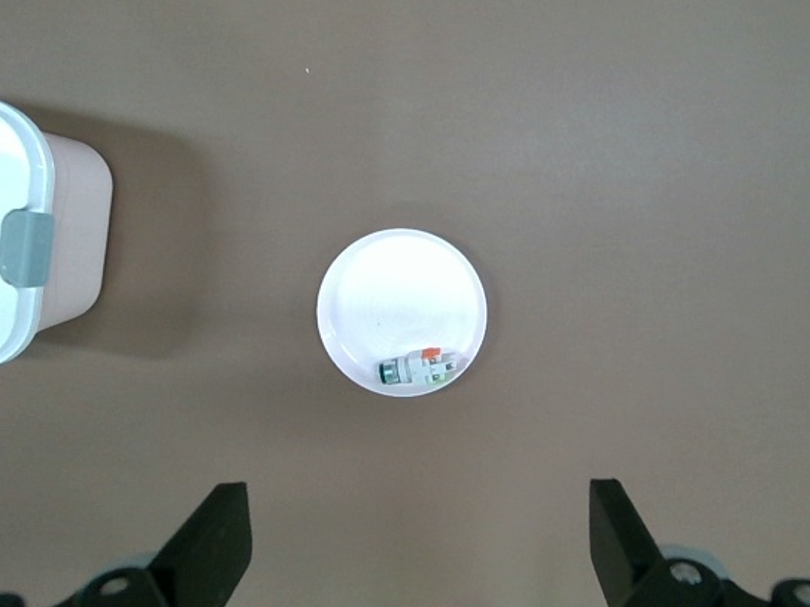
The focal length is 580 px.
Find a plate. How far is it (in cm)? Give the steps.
Location: (400, 294)
Edge pixels: (316, 312), (487, 312)
Size in pixels = 487 - 316 = 171 px
True size ≈ 18.5 cm
Distance = focal length * true size / size in pixels = 580 * 18.5 / 171 = 62.7 cm
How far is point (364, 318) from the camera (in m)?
0.641
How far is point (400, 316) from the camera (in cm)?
64.0
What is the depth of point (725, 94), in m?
0.610
